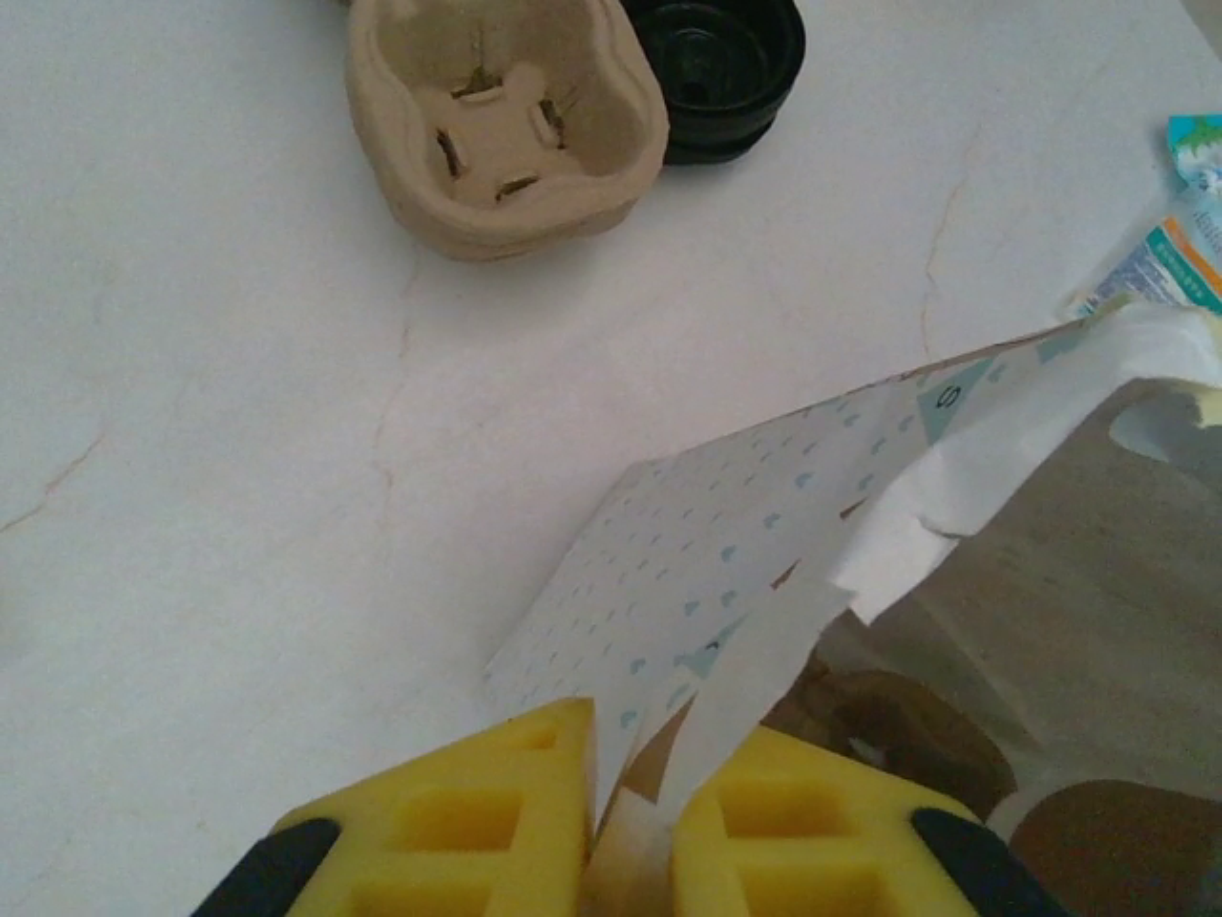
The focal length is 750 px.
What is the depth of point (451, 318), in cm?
32.4
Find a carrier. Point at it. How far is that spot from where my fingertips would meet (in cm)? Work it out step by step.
Where the fingertips would meet: at (624, 737), depth ≈ 9.4 cm
Carrier: at (506, 115), depth ≈ 30.7 cm
Ahead = object depth − fingertip depth = 30.7 − 9.4 = 21.3 cm
Right of the fingertips ≈ -4.5 cm
Down from the fingertips ≈ -17.5 cm
Total distance = √(ahead² + right² + down²) = √(21.3² + (-4.5)² + (-17.5)²) = 27.9 cm
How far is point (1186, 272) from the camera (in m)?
0.416
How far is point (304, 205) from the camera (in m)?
0.315
